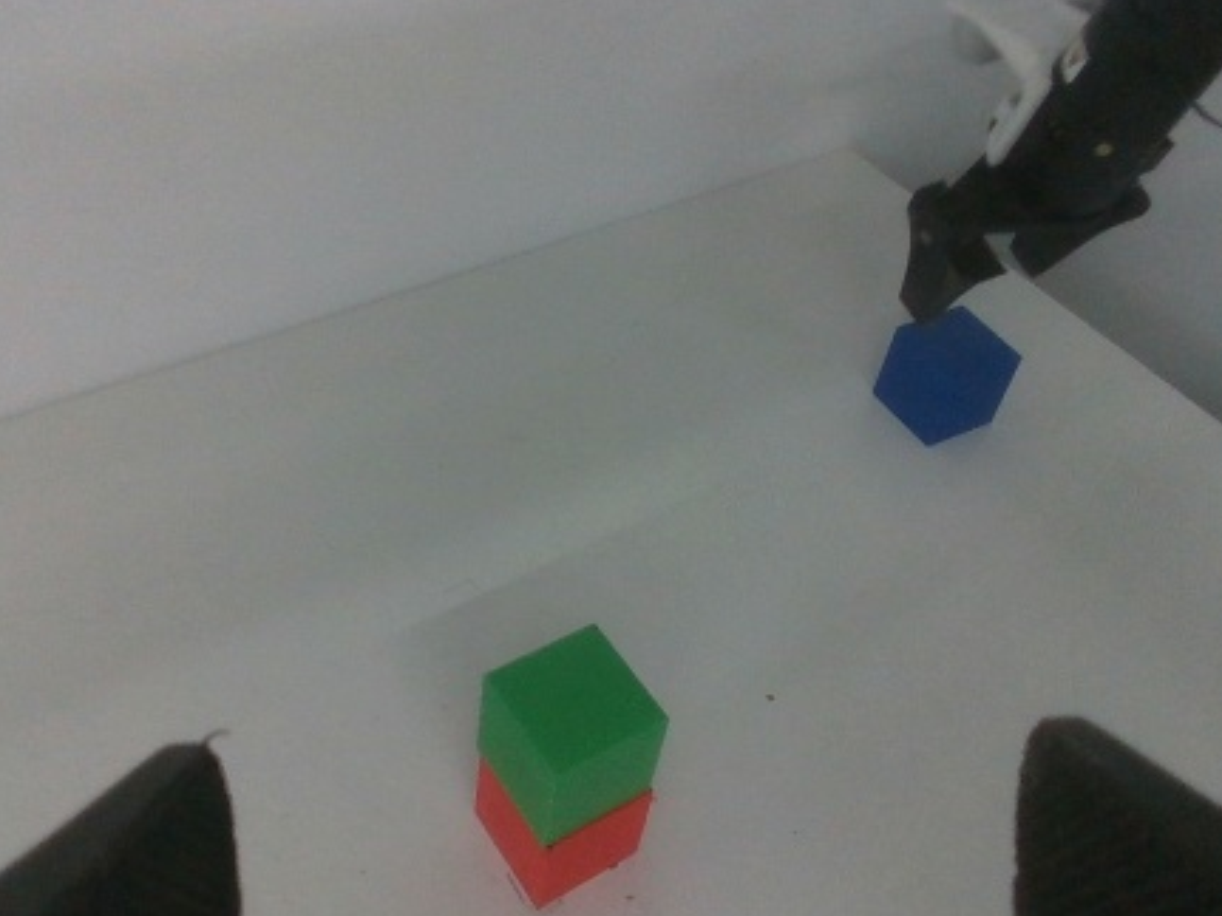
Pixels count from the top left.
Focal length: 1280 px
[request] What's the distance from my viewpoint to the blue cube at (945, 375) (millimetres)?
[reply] 686 mm
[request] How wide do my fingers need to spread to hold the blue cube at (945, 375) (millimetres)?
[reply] 71 mm
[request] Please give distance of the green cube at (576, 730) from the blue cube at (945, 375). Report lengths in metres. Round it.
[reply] 0.34 m
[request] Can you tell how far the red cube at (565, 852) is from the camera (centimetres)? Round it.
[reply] 49 cm
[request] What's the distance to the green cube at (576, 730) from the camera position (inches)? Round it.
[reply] 18 in
